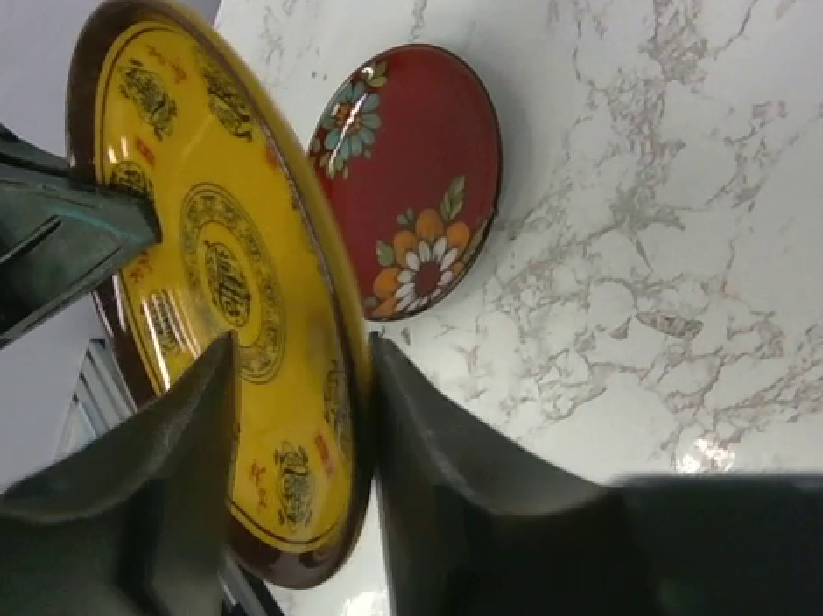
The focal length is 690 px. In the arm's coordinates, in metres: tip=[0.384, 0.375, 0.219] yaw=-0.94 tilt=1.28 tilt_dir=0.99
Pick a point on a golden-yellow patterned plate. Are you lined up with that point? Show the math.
Golden-yellow patterned plate: pixel (172, 123)
Spot straight below the gripper: (320, 353)
Gap right in the picture ≈ -0.037 m
Gap up in the picture ≈ 0.064 m
Picture right, in the arm's axes = (cos(yaw), sin(yaw)) = (cos(-0.94), sin(-0.94)) = (0.590, -0.808)
Picture up, in the arm's axes = (-sin(yaw), cos(yaw)) = (0.808, 0.590)
Move = gap right × picture right + gap up × picture up = -0.037 × (0.590, -0.808) + 0.064 × (0.808, 0.590) = (0.030, 0.068) m
New position = tip + move = (0.384, 0.375) + (0.030, 0.068) = (0.414, 0.443) m
Length of the move = √(0.030² + 0.068²) = 0.074 m
Lined up (within 0.02 m)? 0.074 ≥ 0.02, so no
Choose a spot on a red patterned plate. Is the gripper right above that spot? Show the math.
Red patterned plate: pixel (407, 142)
Spot straight below the gripper: (320, 353)
Gap right in the picture ≈ -0.133 m (as if seen from straight overhead; perspective puts the point's pixel right of the landing spot)
Gap up in the picture ≈ 0.145 m
Picture right, in the arm's axes = (cos(yaw), sin(yaw)) = (cos(-0.94), sin(-0.94)) = (0.590, -0.808)
Picture up, in the arm's axes = (-sin(yaw), cos(yaw)) = (0.808, 0.590)
Move = gap right × picture right + gap up × picture up = -0.133 × (0.590, -0.808) + 0.145 × (0.808, 0.590) = (0.039, 0.193) m
New position = tip + move = (0.384, 0.375) + (0.039, 0.193) = (0.423, 0.568) m
Length of the move = √(0.039² + 0.193²) = 0.197 m
Lined up (within 0.02 m)? 0.197 ≥ 0.02, so no
